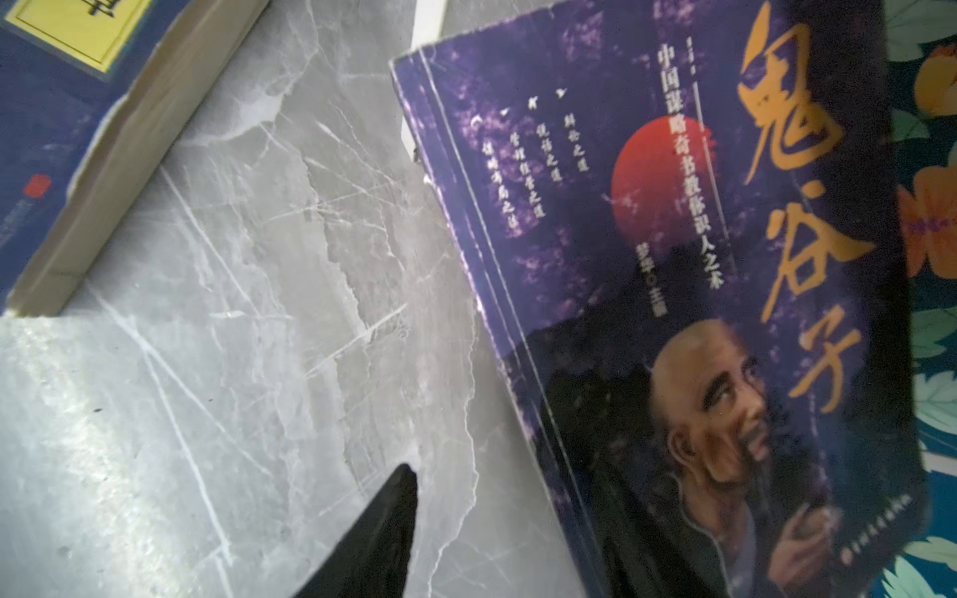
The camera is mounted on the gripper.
Looking at this frame, how far are the fingertips from the dark purple-blue book at (x=656, y=150)?
A) 0.182 meters
B) 0.098 meters
B
